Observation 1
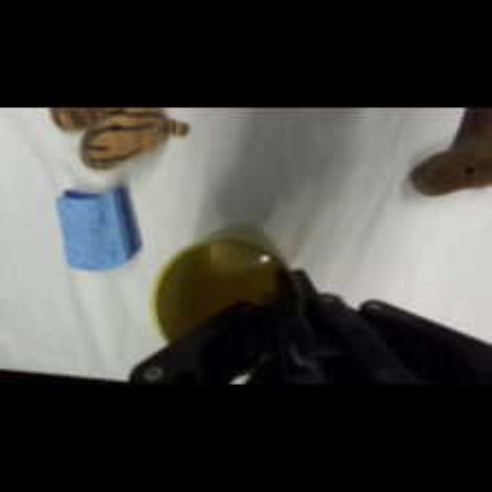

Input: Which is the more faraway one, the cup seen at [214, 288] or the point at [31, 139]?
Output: point at [31, 139]
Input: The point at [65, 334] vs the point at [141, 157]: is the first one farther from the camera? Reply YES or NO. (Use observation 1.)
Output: YES
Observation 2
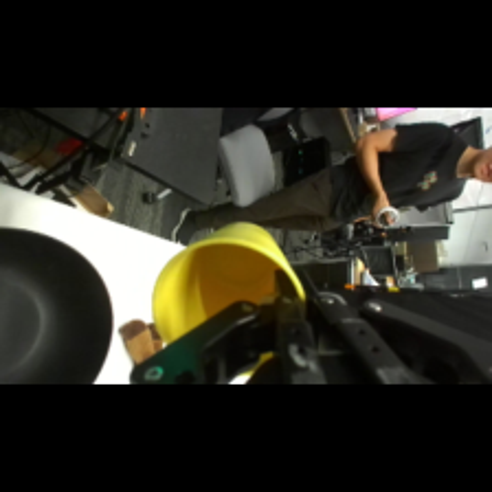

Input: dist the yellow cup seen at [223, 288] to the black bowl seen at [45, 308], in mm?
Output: 202
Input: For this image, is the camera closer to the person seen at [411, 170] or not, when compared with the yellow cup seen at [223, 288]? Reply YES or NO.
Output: NO
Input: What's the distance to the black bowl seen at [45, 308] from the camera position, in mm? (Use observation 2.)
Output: 268
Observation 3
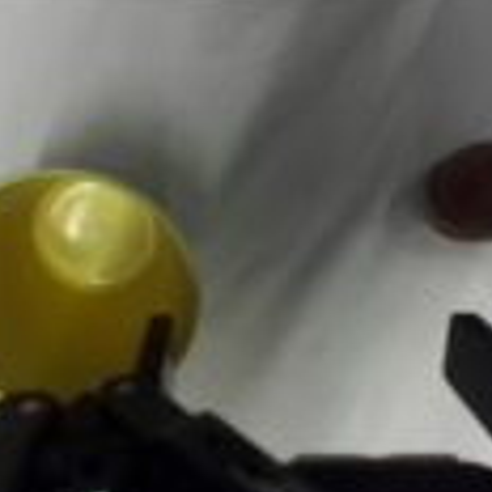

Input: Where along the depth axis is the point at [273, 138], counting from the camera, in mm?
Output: 222
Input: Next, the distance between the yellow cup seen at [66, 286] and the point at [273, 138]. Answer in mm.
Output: 111
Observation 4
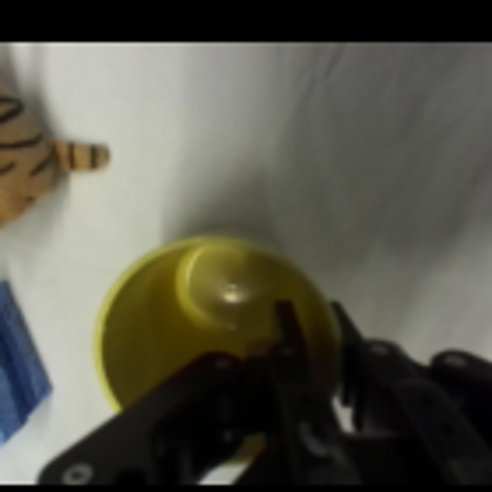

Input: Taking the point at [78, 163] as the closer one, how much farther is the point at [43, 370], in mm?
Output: 33
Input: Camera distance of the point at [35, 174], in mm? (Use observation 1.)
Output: 271
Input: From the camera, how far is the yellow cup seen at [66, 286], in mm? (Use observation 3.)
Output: 220
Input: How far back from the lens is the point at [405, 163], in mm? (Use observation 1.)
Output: 281
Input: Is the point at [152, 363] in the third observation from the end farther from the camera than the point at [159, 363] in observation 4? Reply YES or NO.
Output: NO
